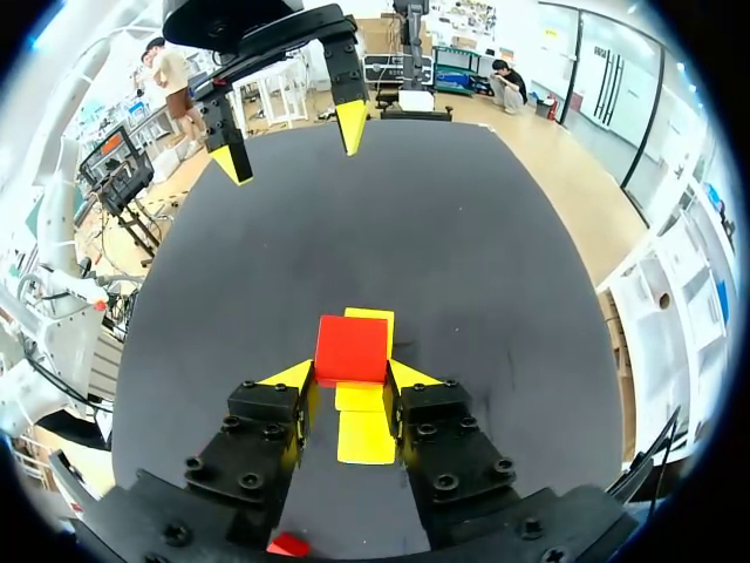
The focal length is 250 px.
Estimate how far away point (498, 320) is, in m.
0.228
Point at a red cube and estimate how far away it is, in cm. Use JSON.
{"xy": [353, 343], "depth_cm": 10.6}
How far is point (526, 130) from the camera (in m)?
2.086
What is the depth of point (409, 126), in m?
0.471
